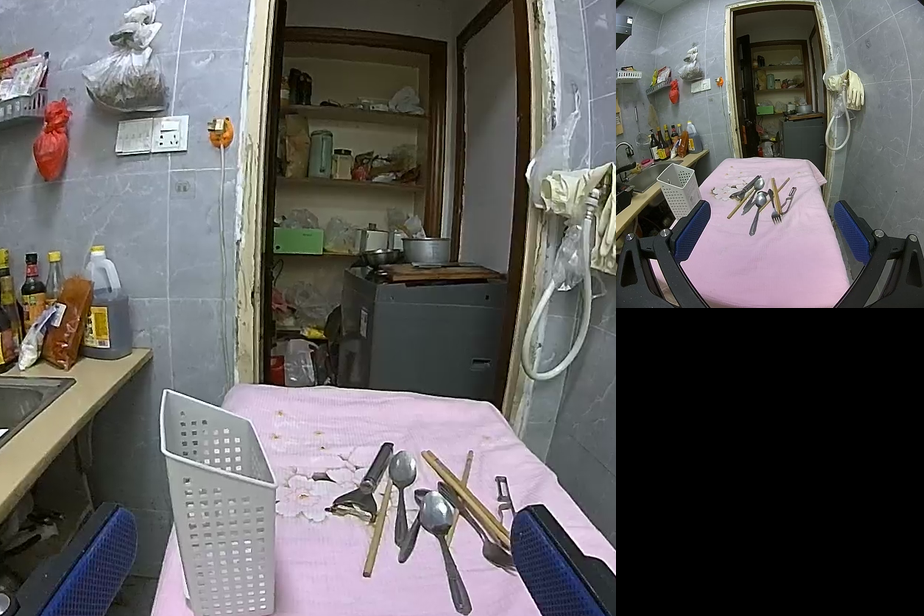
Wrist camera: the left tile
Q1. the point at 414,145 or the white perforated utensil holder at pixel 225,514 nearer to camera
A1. The white perforated utensil holder at pixel 225,514

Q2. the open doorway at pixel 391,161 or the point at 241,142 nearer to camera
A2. The point at 241,142

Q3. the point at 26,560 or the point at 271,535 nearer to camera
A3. The point at 271,535

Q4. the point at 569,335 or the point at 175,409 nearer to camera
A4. The point at 175,409

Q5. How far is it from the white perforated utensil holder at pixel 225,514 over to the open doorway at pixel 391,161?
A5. 2.218m

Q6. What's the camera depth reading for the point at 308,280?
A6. 2.338m

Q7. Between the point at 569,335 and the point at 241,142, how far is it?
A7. 0.921m

